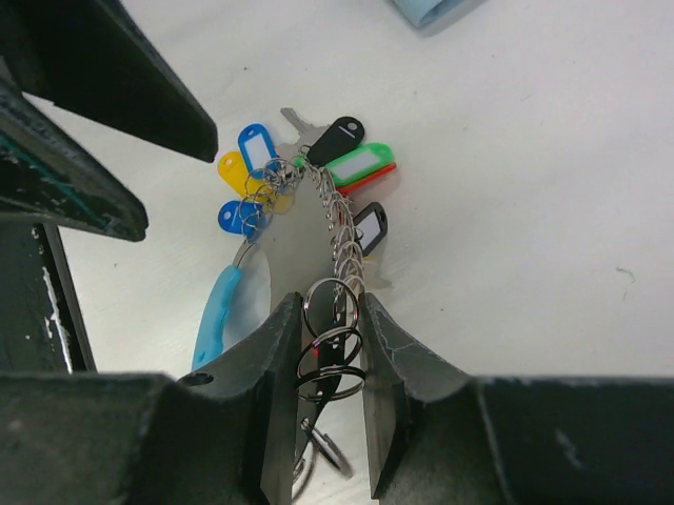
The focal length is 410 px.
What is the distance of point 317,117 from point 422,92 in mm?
73

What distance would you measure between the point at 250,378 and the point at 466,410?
4.4cm

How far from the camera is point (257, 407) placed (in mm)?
60

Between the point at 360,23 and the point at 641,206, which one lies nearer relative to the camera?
the point at 641,206

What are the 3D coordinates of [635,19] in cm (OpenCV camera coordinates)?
(19.2, -15.1, 26.2)

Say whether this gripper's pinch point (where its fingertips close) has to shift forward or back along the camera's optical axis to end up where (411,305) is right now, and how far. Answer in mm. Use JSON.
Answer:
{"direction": "forward", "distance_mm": 86}

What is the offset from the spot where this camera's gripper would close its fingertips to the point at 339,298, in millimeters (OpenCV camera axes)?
(3, 0, 3)

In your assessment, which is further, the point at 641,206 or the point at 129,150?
the point at 129,150

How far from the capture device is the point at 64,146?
0.310 ft

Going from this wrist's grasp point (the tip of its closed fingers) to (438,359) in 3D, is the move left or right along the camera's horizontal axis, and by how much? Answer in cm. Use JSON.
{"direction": "right", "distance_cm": 2.4}

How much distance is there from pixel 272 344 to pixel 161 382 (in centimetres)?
6.0

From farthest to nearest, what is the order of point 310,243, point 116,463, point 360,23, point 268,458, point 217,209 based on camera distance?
1. point 360,23
2. point 217,209
3. point 310,243
4. point 268,458
5. point 116,463

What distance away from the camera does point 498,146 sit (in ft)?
0.832

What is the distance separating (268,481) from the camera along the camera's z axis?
0.074 metres

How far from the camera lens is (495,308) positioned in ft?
0.746

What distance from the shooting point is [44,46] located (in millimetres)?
133

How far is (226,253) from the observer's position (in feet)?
0.869

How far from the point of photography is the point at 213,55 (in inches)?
12.32

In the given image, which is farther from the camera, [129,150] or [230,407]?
[129,150]

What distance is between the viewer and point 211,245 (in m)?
0.268

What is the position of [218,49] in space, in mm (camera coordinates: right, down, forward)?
(-91, -157, 314)

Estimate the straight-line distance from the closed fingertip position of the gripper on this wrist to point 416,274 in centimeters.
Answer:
10.3

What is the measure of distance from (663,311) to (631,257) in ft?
0.104

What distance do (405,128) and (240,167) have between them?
113 mm

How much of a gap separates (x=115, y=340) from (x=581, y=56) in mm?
351

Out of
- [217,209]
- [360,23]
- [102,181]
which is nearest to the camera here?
[102,181]

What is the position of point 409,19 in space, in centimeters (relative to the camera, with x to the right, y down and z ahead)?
(5.2, -16.8, 29.1)
